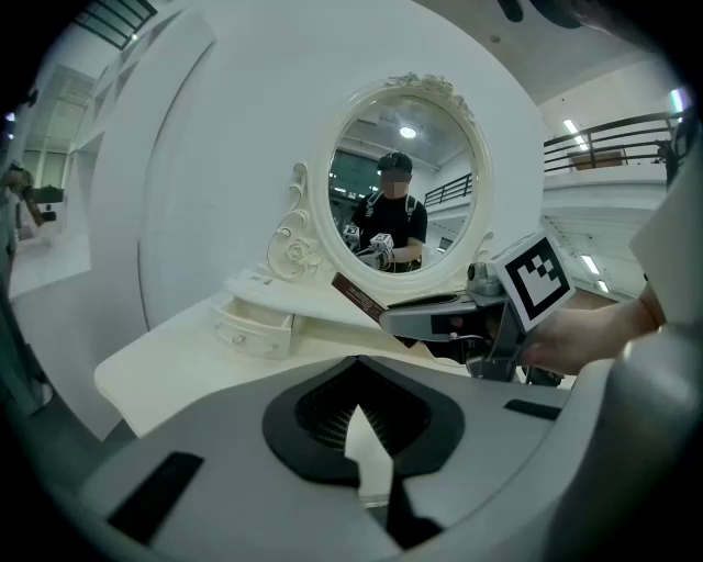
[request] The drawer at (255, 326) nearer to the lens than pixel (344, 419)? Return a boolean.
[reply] False
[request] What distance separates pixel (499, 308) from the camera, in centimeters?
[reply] 11.2 cm.
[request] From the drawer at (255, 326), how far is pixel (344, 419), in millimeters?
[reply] 247 mm.
